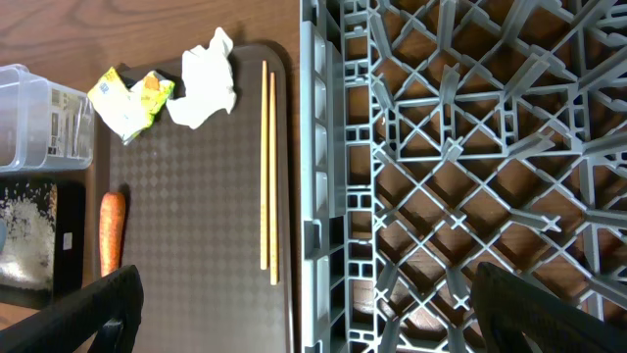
The approach depth from the fingertips to the orange carrot seen at x=114, y=204 is about 29.2 cm.
To grasp the tissue seen at x=210, y=97, the jaws have to slide left.
With respect to the fingers, the orange carrot seen at x=114, y=204 is located on the left.
